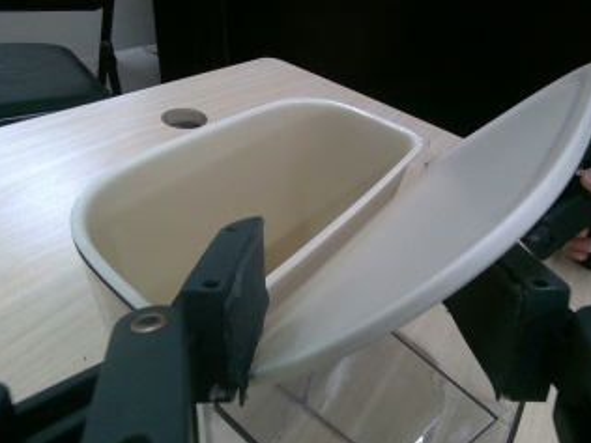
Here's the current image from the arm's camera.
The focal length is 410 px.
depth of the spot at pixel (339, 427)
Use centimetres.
Looks like 22.3 centimetres.

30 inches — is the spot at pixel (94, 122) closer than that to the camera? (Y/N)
Y

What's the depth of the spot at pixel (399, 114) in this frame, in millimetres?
About 547 millimetres.

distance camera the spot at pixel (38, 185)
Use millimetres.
Depth: 343 millimetres.

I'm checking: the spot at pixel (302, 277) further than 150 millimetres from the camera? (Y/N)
N

